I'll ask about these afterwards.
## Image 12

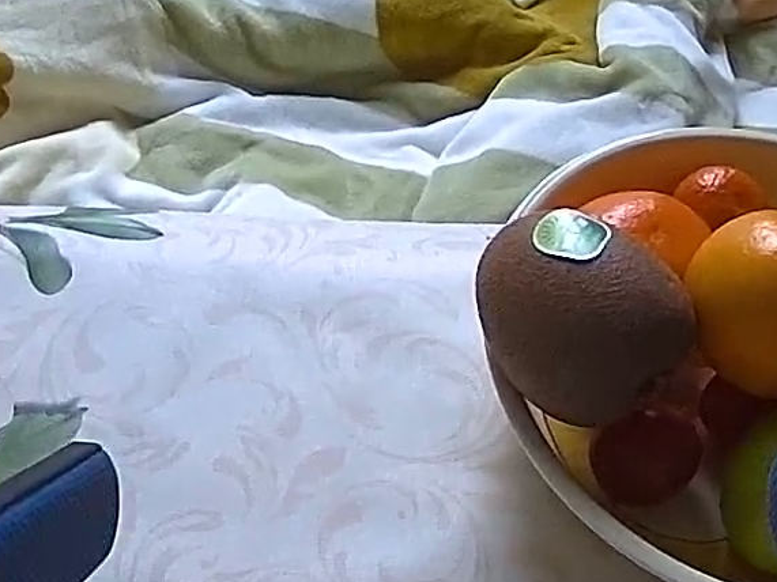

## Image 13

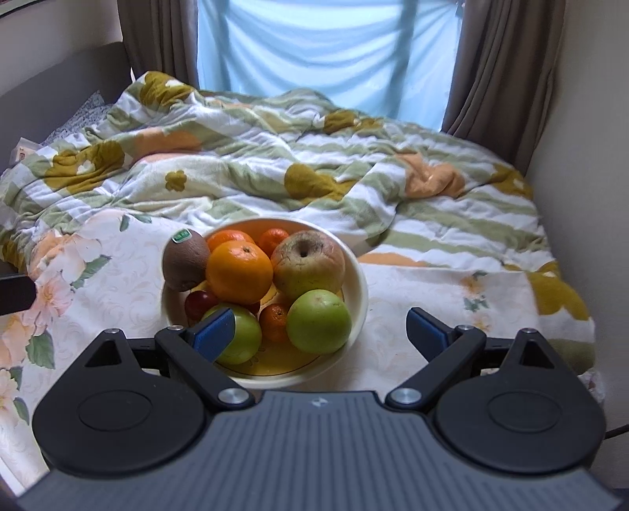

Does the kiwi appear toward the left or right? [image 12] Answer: right
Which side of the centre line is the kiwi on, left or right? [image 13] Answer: left
